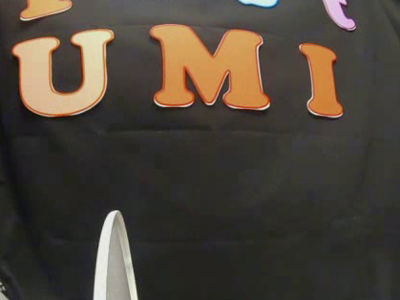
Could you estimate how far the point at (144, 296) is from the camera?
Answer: I'd say 113.3cm.
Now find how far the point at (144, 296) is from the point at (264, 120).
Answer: That's roughly 94.6cm.
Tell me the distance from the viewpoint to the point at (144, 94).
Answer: It's 105.7cm away.
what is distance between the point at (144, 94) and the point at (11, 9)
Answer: Approximately 70.3cm.
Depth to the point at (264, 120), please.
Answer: Looks like 112.9cm.
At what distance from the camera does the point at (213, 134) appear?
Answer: 110.4cm, roughly.
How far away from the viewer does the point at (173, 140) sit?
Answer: The depth is 108.5cm.
